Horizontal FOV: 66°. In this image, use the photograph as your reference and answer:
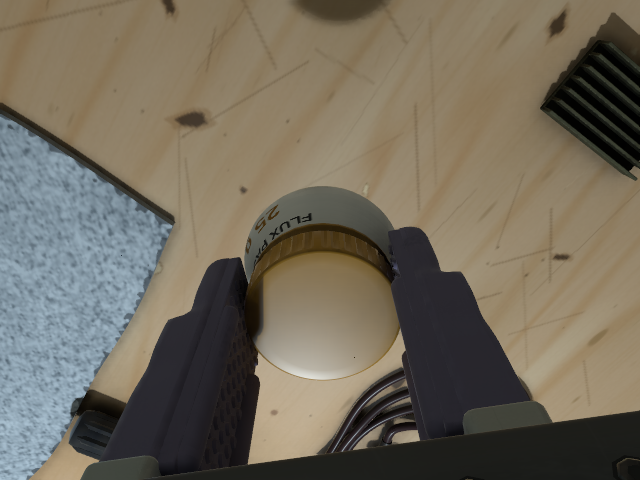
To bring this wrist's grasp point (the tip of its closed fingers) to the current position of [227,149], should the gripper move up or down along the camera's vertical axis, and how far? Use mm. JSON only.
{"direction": "up", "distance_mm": 59}

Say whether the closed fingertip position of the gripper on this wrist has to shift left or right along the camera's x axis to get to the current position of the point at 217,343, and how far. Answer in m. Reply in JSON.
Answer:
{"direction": "left", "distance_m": 0.023}

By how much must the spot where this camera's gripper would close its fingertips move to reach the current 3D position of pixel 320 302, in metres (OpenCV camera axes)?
(0.000, 0.004, -0.018)

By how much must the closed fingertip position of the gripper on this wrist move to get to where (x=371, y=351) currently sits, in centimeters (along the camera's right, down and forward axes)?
(1.4, 1.9, -1.1)

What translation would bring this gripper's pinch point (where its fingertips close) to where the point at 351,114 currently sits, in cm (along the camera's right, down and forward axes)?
(1.5, -7.5, 9.1)

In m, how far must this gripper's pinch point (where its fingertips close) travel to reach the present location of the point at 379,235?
0.023

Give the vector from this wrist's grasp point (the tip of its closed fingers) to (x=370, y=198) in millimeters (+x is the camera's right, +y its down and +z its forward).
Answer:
(26, -35, 110)

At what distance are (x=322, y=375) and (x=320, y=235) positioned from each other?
0.042m

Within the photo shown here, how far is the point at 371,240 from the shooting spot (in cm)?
14.4

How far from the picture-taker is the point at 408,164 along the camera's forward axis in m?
0.255

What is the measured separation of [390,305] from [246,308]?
3.9 centimetres

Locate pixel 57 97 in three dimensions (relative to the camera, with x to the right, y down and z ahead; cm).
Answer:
(-12.7, -6.9, 24.1)

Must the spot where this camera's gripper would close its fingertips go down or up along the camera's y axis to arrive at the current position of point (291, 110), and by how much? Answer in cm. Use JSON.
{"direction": "up", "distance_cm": 7.7}

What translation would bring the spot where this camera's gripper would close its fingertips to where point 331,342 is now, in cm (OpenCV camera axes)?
(0.3, 1.6, -1.2)

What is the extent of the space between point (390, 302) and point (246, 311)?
39mm

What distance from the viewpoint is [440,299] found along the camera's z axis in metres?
0.107

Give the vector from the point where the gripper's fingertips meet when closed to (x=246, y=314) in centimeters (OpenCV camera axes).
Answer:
(-2.1, 0.7, -1.6)

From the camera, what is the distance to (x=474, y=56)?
0.233 meters

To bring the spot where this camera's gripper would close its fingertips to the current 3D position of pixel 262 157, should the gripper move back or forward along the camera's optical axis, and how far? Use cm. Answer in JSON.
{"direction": "forward", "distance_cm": 10.0}

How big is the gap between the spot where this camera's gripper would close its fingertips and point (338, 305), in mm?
19
